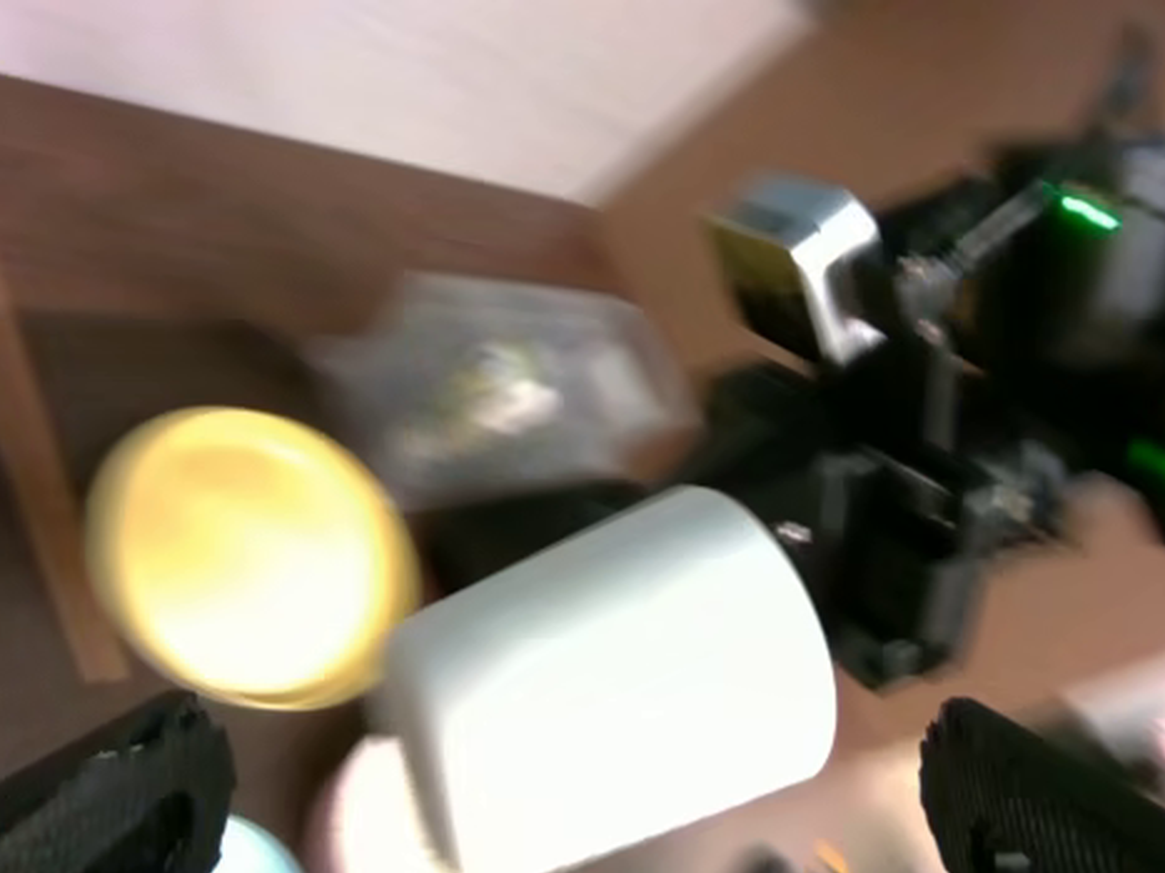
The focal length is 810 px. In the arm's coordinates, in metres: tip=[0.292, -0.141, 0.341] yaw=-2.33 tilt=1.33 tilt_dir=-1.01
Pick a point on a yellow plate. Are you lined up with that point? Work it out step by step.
Yellow plate: at (250, 552)
Going straight down, the gripper lands: below the picture
Gap right in the picture: about 0.074 m
Gap up in the picture: about 0.244 m
Picture right, in the arm's axes = (cos(yaw), sin(yaw)) = (cos(-2.33), sin(-2.33)) = (-0.688, -0.725)
Picture up, in the arm's axes = (-sin(yaw), cos(yaw)) = (0.725, -0.688)
Move = gap right * picture right + gap up * picture up = 0.074 * (-0.688, -0.725) + 0.244 * (0.725, -0.688) = (0.126, -0.222) m
New position = tip + move = (0.292, -0.141) + (0.126, -0.222) = (0.418, -0.363) m
Distance to move = sqrt(0.126^2 + (-0.222)^2) = 0.255 m
Lined up (within 0.02 m)? 0.255 >= 0.02, so no
